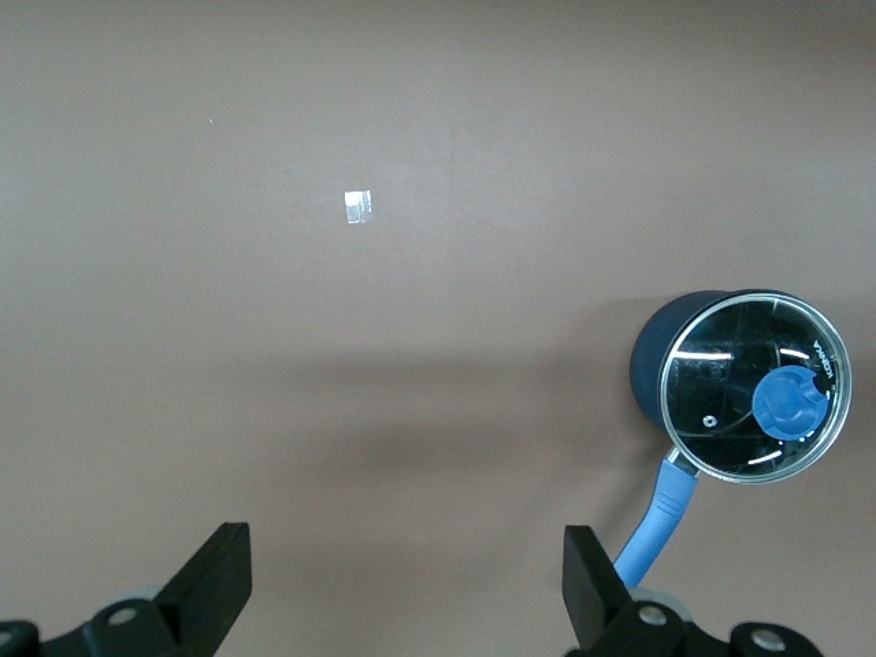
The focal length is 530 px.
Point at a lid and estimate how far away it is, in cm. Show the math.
Location: (756, 377)
Opposite edges: (756, 292), (756, 482)
Size in pixels = 482 − 292 = 190 px
Real size ≈ 17.0 cm
Depth = focal length × real size / size in pixels = 530 × 17.0 / 190 = 47.4 cm
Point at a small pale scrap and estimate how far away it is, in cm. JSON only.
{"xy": [357, 201], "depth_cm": 51.6}
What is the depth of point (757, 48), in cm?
50.6
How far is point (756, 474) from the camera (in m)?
0.469
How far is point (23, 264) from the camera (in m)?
0.516
